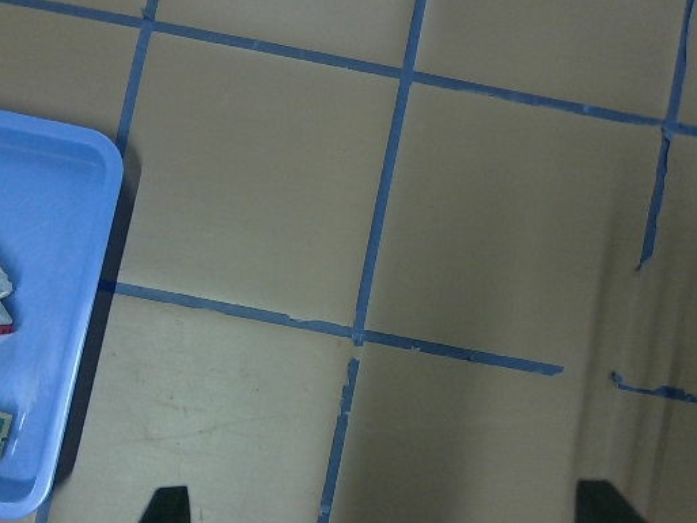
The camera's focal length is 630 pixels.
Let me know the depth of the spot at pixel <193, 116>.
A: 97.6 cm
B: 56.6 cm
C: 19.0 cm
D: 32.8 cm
B

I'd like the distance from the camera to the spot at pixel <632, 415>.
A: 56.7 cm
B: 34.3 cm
A

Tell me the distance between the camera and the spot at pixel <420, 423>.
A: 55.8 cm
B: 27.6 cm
A

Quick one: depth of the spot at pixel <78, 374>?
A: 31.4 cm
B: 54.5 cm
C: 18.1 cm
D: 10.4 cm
B

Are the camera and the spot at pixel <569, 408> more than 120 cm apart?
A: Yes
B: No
B

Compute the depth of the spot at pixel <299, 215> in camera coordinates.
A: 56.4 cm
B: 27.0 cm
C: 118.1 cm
A

